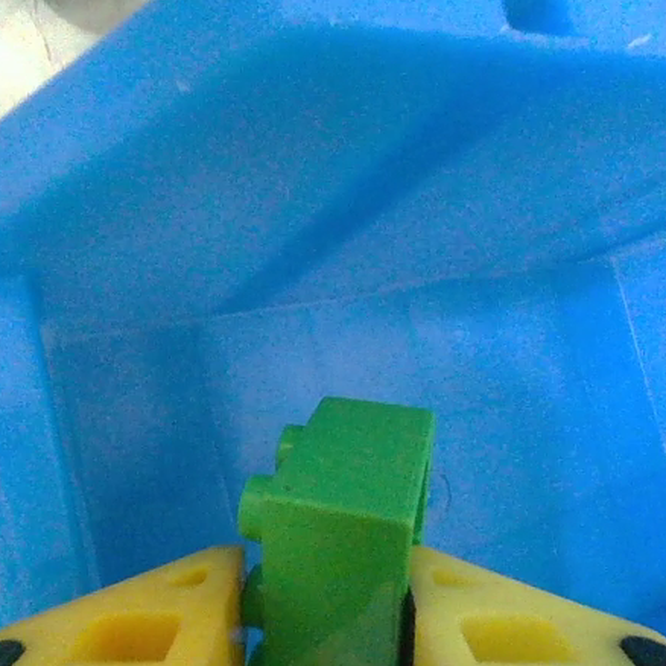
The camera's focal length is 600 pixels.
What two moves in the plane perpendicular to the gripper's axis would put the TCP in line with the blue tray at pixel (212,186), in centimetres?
Left 1.5 centimetres, up 5.8 centimetres
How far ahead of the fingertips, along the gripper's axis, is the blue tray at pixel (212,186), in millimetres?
13 millimetres
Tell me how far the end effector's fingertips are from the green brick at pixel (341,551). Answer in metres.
0.020 metres
